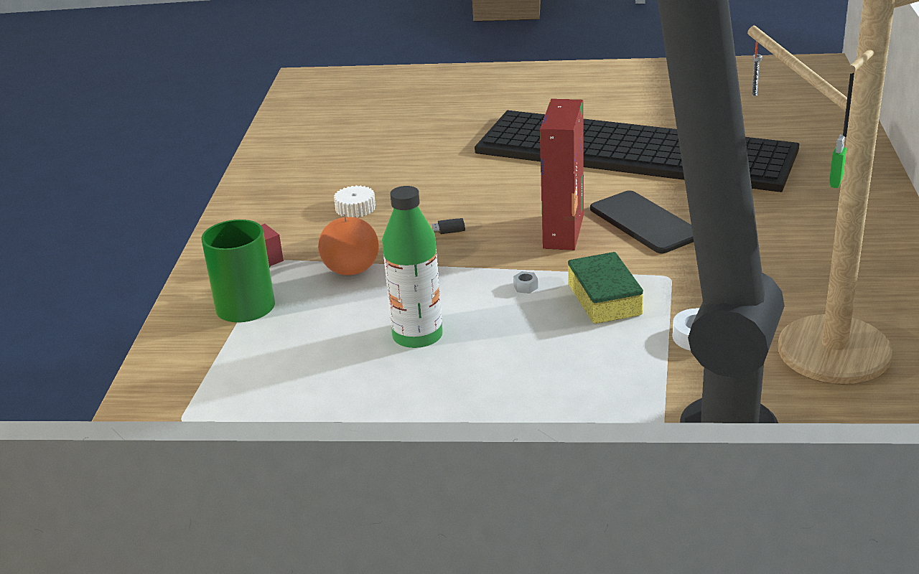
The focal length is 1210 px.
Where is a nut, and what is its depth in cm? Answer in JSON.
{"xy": [525, 282], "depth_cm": 140.8}
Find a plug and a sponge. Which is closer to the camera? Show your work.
Plug: at (838, 163), depth ~ 102.8 cm
Sponge: at (605, 288), depth ~ 134.9 cm
Compare the depths: 102.8 < 134.9
Closer: plug
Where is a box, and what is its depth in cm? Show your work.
Pixel: (562, 173)
Endpoints: (561, 99), (561, 249)
Size in the image = 249 - 99 = 150 px
Physical size ~ 18.2 cm
Distance = focal length * physical size / size in the image = 1210 * 18.2 / 150 = 146.8 cm
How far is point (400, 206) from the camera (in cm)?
125.4
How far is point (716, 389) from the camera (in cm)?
109.5
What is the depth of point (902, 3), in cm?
107.3
